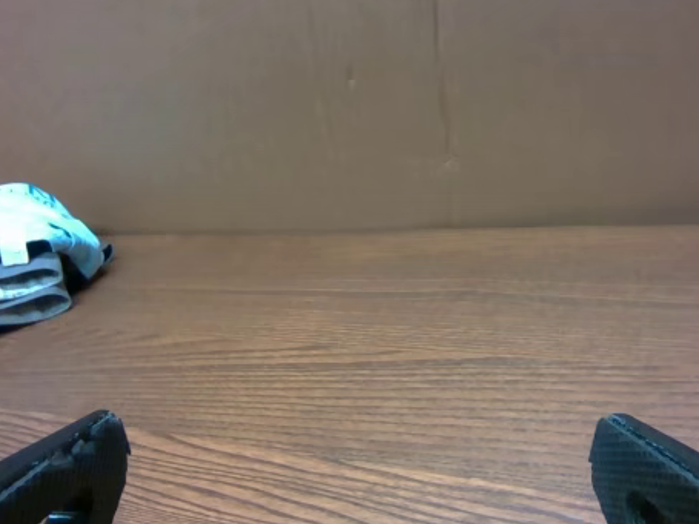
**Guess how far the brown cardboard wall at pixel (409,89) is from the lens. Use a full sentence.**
The brown cardboard wall at pixel (409,89) appears at a camera distance of 55.7 cm.

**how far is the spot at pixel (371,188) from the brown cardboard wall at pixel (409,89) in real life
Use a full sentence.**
The vector from the brown cardboard wall at pixel (409,89) to the spot at pixel (371,188) has a length of 13.4 cm.

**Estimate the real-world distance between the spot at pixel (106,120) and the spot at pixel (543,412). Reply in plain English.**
Straight-line distance, the spot at pixel (106,120) to the spot at pixel (543,412): 67.2 cm.

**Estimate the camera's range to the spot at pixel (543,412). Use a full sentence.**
Along the camera's viewing axis, the spot at pixel (543,412) is 33.6 cm out.

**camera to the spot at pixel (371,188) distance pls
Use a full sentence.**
Relative to the camera, the spot at pixel (371,188) sits at a depth of 63.7 cm.

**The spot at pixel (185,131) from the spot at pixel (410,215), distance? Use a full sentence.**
Between the spot at pixel (185,131) and the spot at pixel (410,215), the distance is 32.4 cm.

